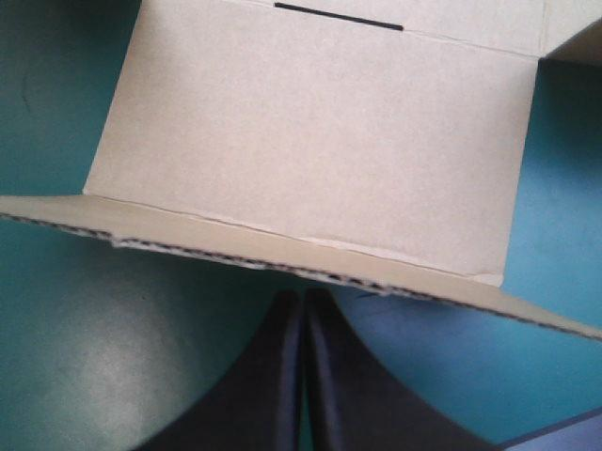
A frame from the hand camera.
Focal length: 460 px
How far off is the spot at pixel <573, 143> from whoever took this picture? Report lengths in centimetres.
20.1 centimeters

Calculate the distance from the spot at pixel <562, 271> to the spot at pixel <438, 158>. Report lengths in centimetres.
6.7 centimeters

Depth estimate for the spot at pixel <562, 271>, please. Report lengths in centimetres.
19.2 centimeters

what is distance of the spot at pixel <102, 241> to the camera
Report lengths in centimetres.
19.8 centimeters

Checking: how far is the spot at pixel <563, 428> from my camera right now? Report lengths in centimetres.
18.1 centimeters

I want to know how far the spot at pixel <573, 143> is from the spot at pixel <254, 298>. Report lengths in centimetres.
15.1 centimeters

